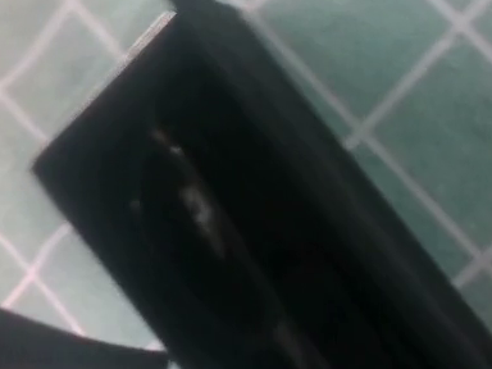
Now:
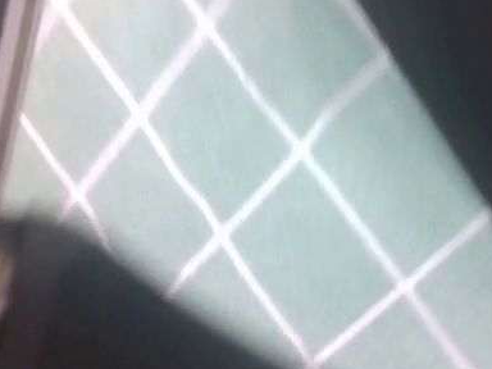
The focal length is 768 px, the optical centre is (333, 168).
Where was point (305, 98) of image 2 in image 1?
[28, 232]
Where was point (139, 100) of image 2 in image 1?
out of view
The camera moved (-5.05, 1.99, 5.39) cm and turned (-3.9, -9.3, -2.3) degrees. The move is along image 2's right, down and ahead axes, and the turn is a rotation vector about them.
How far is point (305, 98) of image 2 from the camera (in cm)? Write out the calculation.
Same point in image 1: (28, 232)
Lens distortion: small
Without the rotation = (28, 232) rotated by (3.9, 9.3, 2.3) degrees = (164, 168)
Disparity in x = 164 − 305 = -141 px
Pixels from centre = 164 − 333 = -169 px
Depth = (focal length × move right − pixels from centre × move ahead) ÷ disparity = (768 × (-5.05) − (-169) × 5.39) ÷ (-141) = (-3878.4 − (-910.91)) ÷ (-141) = -2967.49 ÷ (-141) = 21.0 cm
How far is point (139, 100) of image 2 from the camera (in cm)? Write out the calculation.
Same point in image 1: out of view, so can't triangulate
Estimated depth ≈ 25.0 cm
